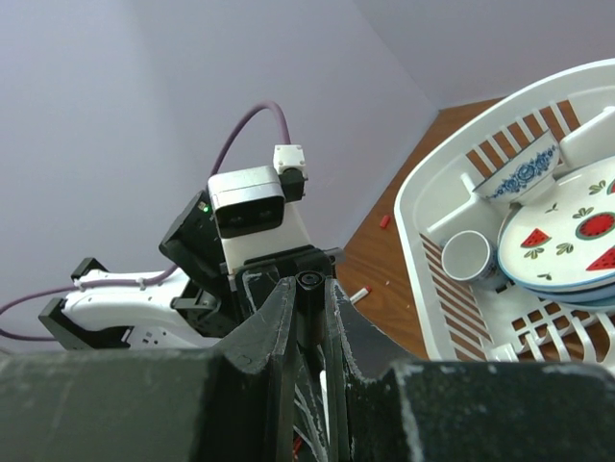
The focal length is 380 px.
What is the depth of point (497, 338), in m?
0.477
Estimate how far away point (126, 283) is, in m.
0.430
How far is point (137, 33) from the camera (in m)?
0.720
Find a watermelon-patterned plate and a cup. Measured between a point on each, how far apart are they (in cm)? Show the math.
Watermelon-patterned plate: at (555, 245), depth ≈ 42.3 cm
Cup: at (468, 254), depth ≈ 50.5 cm
Difference in the image plane ≈ 6.8 cm
Depth difference = 50.5 − 42.3 = 8.2 cm
Straight-line distance = √(difference in the image plane² + depth difference²) = √(6.8² + 8.2²) = 10.7 cm
